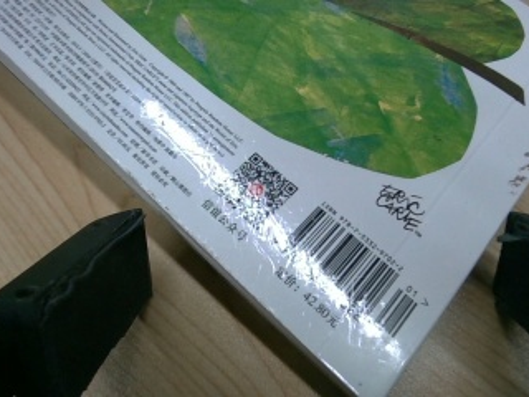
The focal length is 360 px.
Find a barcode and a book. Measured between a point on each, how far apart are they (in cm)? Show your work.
Barcode: at (354, 267), depth ≈ 8.4 cm
Book: at (334, 129), depth ≈ 9.8 cm
Difference in the image plane ≈ 3.5 cm
Depth difference = 9.8 - 8.4 = 1.4 cm
Total distance = sqrt(difference in the image plane^2 + depth difference^2) = sqrt(3.5^2 + 1.4^2) = 3.8 cm
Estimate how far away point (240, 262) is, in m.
0.084
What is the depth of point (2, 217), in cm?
10.5
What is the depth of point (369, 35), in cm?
11.2
